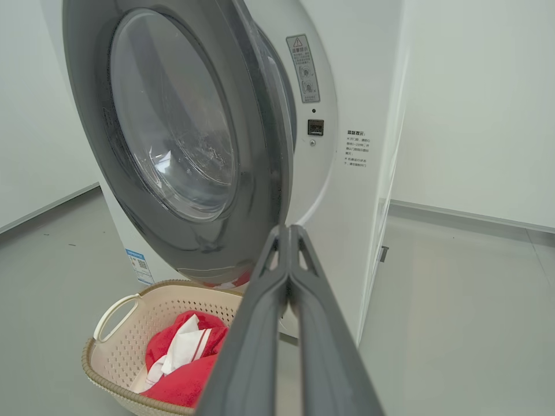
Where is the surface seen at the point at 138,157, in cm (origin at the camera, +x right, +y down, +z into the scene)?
(-25.6, -9.3, 52.4)

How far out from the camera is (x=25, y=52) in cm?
87.7

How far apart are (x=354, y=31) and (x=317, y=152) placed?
0.14m

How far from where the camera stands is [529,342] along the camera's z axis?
0.58m

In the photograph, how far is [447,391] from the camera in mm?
506

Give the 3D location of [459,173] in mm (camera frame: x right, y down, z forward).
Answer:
(550, -104, 855)

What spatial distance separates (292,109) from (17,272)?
977mm

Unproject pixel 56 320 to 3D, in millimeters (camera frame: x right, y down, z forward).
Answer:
(-532, 271, 671)

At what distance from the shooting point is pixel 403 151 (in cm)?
89.6

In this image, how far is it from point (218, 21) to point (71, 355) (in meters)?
0.70

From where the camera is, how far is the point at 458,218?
100.5 cm

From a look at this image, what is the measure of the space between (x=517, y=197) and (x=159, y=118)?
3.198 feet

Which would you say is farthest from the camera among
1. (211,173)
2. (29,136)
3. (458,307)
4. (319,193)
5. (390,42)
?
(29,136)

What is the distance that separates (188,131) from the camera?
497mm

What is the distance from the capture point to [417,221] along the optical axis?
100.0 cm

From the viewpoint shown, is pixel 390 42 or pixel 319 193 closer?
pixel 390 42

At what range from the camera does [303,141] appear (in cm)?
38.4

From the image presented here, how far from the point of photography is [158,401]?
373 millimetres

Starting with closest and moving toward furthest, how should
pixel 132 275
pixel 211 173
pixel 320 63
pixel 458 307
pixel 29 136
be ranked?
pixel 320 63, pixel 211 173, pixel 458 307, pixel 132 275, pixel 29 136

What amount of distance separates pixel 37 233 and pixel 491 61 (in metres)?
1.50

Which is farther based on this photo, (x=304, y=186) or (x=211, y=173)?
(x=211, y=173)

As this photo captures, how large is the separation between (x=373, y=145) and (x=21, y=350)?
0.82 metres

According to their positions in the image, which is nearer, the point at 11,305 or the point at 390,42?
the point at 390,42
